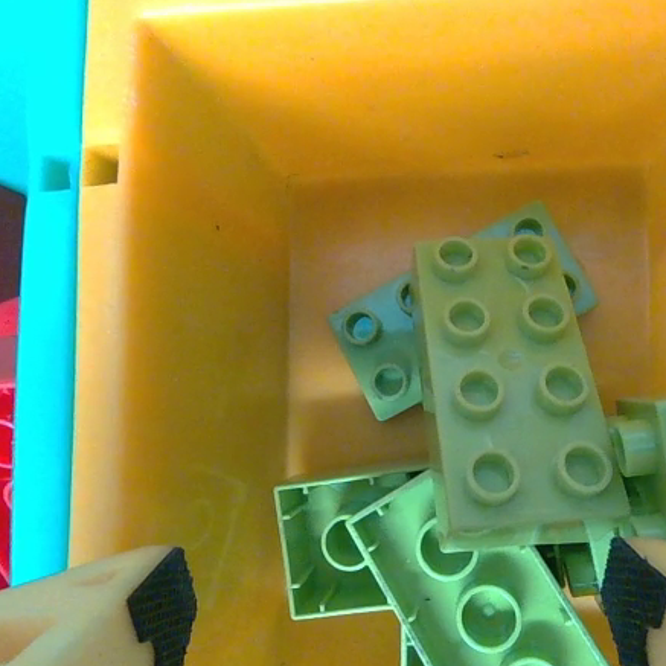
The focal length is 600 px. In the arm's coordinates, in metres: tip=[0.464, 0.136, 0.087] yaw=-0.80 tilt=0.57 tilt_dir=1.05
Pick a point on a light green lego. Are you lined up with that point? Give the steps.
Light green lego: pixel (517, 424)
Where the gripper would land: (424, 527)
Error right in the picture: about 0.020 m
Error up in the picture: about 0.022 m
Picture right, in the arm's axes = (cos(yaw), sin(yaw)) = (cos(-0.80), sin(-0.80)) = (0.697, -0.717)
Picture up, in the arm's axes = (-sin(yaw), cos(yaw)) = (0.717, 0.697)
Move = error right * picture right + error up * picture up = 0.020 * (0.697, -0.717) + 0.022 * (0.717, 0.697) = (0.030, 0.001) m
New position = tip + move = (0.464, 0.136) + (0.030, 0.001) = (0.494, 0.137) m
Length of the move = sqrt(0.030^2 + 0.001^2) = 0.030 m
Lined up (within 0.02 m)? 0.030 >= 0.02, so no
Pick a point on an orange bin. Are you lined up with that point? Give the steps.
Orange bin: pixel (287, 130)
Where the gripper would land: (424, 527)
Error right in the picture: about -0.030 m
Error up in the picture: about 0.090 m
Picture right, in the arm's axes = (cos(yaw), sin(yaw)) = (cos(-0.80), sin(-0.80)) = (0.697, -0.717)
Picture up, in the arm's axes = (-sin(yaw), cos(yaw)) = (0.717, 0.697)
Move = error right * picture right + error up * picture up = -0.030 * (0.697, -0.717) + 0.090 * (0.717, 0.697) = (0.044, 0.084) m
New position = tip + move = (0.464, 0.136) + (0.044, 0.084) = (0.508, 0.220) m
Length of the move = sqrt(0.044^2 + 0.084^2) = 0.095 m
Lined up (within 0.02 m)? 0.095 >= 0.02, so no
